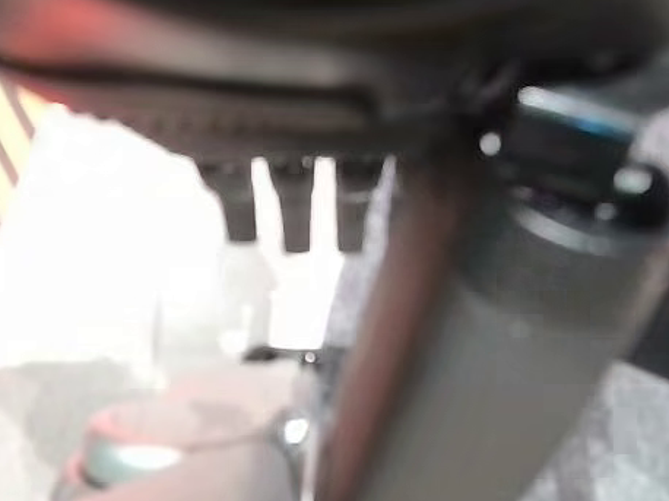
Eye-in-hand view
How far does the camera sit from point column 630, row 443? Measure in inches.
19.2 in.
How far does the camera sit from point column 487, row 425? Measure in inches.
2.1 in.
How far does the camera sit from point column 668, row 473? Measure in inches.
19.0 in.
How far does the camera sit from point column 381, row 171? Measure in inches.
4.8 in.
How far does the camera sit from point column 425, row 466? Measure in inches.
2.4 in.
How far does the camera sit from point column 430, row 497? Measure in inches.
2.5 in.
